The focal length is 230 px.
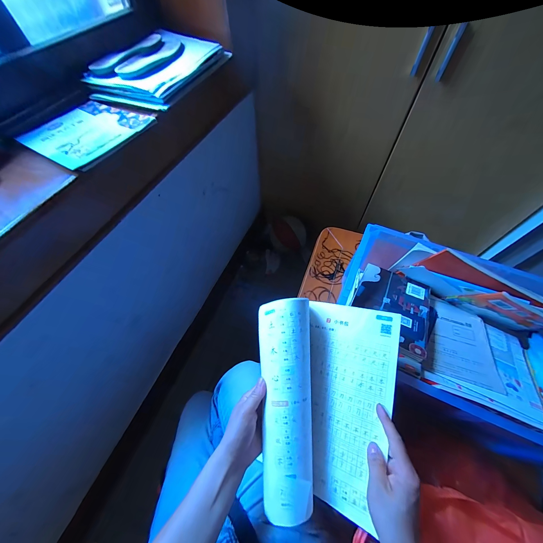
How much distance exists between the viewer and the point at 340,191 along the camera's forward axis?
3.179ft

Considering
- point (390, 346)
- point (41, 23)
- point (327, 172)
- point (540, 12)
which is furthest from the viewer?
point (327, 172)

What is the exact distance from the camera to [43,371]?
0.46 m

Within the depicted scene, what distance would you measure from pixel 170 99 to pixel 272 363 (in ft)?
1.92

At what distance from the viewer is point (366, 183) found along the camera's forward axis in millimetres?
933

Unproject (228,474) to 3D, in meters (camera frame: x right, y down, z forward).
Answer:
(-0.059, 0.280, 0.323)

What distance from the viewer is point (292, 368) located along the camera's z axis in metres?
0.36

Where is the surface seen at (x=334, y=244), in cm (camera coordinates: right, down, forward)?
(21.3, -9.2, 78.7)

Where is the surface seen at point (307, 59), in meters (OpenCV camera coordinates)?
(0.110, -0.647, 0.716)

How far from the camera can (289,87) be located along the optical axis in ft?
2.55

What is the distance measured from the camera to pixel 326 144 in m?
0.87

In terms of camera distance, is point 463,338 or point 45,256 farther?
point 463,338

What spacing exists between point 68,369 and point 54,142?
0.46 metres

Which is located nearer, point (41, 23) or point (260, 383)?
point (260, 383)

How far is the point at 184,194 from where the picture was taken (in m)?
0.69

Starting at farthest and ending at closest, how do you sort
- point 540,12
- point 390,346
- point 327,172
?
point 327,172
point 540,12
point 390,346

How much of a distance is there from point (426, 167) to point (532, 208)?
1.217ft

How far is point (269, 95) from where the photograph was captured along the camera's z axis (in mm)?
808

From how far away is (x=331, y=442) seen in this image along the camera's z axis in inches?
14.45

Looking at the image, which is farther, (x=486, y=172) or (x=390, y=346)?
(x=486, y=172)

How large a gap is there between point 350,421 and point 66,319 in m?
0.56

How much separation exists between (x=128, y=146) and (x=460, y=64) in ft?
2.67

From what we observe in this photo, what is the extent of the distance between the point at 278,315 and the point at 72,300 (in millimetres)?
422
